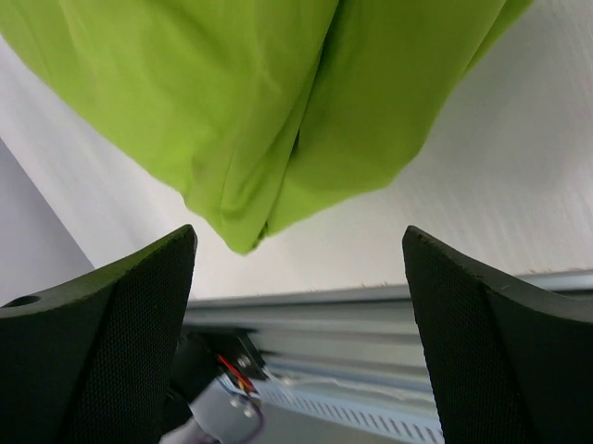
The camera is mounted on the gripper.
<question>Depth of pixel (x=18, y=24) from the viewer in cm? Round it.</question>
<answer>Depth: 28 centimeters.</answer>
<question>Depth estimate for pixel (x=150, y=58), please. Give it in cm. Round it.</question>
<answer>Around 19 centimeters.</answer>
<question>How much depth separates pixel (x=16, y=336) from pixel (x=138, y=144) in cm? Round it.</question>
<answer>19 centimeters more distance.</answer>
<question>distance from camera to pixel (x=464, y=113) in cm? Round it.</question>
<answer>It's 17 centimeters away.</answer>
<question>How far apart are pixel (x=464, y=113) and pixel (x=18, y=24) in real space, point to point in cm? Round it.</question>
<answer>Somewhere around 33 centimeters.</answer>
